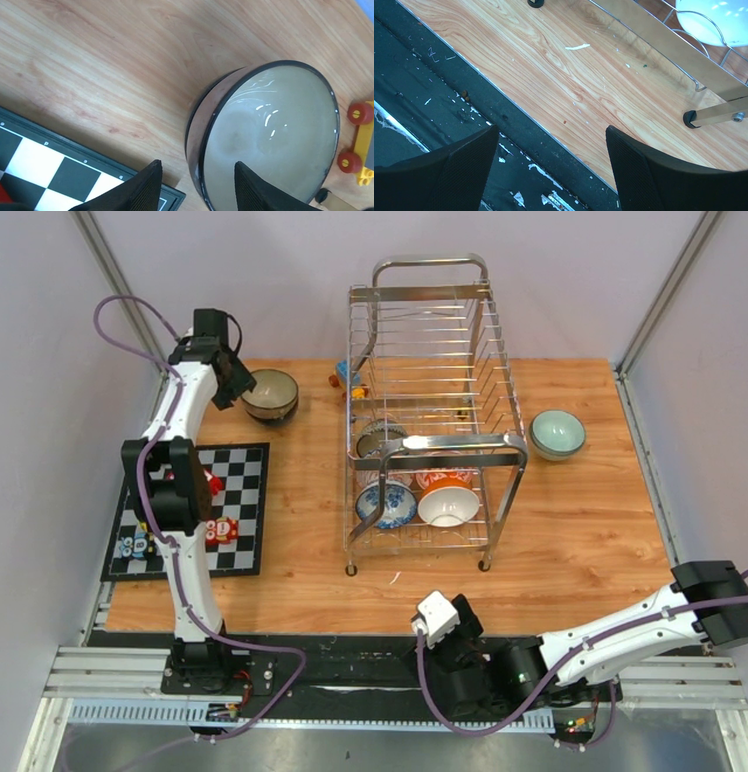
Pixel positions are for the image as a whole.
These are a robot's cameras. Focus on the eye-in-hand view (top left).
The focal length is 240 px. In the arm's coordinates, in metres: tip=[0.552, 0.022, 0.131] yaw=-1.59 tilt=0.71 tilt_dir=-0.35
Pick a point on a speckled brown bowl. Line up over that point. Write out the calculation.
Speckled brown bowl: at (270, 144)
Where the gripper would land: (197, 164)
Offset right in the picture ≈ 0.074 m
Offset up in the picture ≈ -0.001 m
Picture right, in the arm's axes = (cos(yaw), sin(yaw)) = (cos(-1.59), sin(-1.59)) = (-0.019, -1.000)
Picture up, in the arm's axes = (-sin(yaw), cos(yaw)) = (1.000, -0.019)
Move = offset right × picture right + offset up × picture up = 0.074 × (-0.019, -1.000) + (-0.001) × (1.000, -0.019) = (-0.002, -0.074) m
Goal = tip + move = (0.552, 0.022) + (-0.002, -0.074) = (0.550, -0.052) m
Distance to move = √((-0.002)² + (-0.074)²) = 0.074 m
Lined up before the move (within 0.02 m)? 0.074 ≥ 0.02, so no
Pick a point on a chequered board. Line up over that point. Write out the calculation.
Chequered board: at (24, 160)
Where the gripper would land: (197, 164)
Offset right in the picture ≈ -0.131 m
Offset up in the picture ≈ -0.019 m
Picture right, in the arm's axes = (cos(yaw), sin(yaw)) = (cos(-1.59), sin(-1.59)) = (-0.019, -1.000)
Picture up, in the arm's axes = (-sin(yaw), cos(yaw)) = (1.000, -0.019)
Move = offset right × picture right + offset up × picture up = -0.131 × (-0.019, -1.000) + (-0.019) × (1.000, -0.019) = (-0.017, 0.131) m
Goal = tip + move = (0.552, 0.022) + (-0.017, 0.131) = (0.535, 0.153) m
Distance to move = √((-0.017)² + 0.131²) = 0.132 m
Lined up before the move (within 0.02 m)? 0.132 ≥ 0.02, so no
